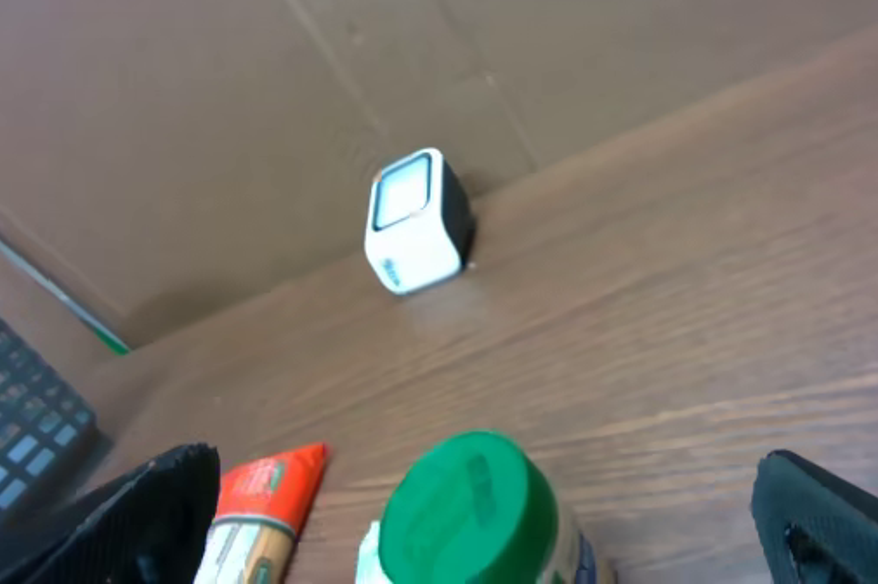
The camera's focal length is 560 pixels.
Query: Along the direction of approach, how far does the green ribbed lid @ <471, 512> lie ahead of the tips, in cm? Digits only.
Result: 7.6
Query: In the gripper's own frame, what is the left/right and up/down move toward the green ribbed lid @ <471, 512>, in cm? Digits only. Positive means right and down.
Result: [-0.6, 9.2]
